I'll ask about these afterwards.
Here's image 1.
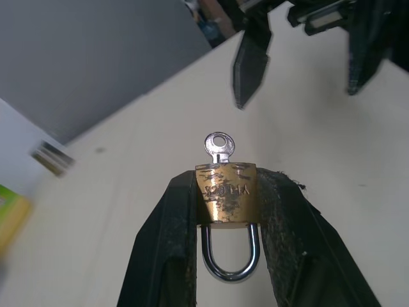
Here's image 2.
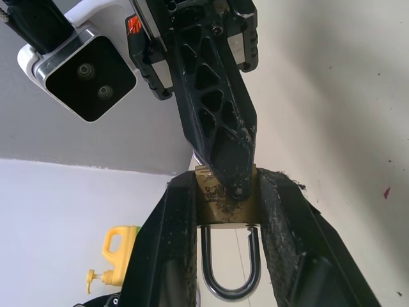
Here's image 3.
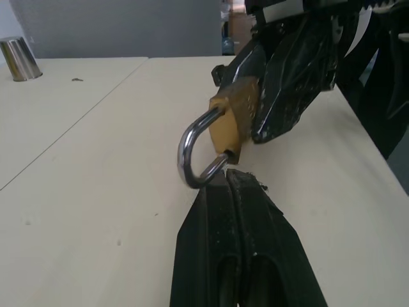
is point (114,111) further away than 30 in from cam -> no
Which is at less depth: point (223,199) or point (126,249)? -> point (223,199)
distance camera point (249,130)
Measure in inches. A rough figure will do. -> 4 in
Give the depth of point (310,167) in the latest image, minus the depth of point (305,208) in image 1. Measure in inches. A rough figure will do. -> 7 in
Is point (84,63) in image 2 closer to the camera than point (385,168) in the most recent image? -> yes
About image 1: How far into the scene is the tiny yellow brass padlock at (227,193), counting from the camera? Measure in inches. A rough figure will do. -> 3 in
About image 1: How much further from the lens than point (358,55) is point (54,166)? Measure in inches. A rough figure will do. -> 16 in
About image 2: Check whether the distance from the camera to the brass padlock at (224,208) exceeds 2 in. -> yes
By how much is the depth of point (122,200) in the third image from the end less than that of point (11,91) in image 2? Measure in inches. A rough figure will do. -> 8 in
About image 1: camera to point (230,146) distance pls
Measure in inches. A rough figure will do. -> 4 in
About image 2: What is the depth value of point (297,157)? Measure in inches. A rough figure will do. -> 9 in
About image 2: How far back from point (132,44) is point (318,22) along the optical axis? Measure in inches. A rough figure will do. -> 4 in
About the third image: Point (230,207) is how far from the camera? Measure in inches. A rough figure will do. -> 3 in
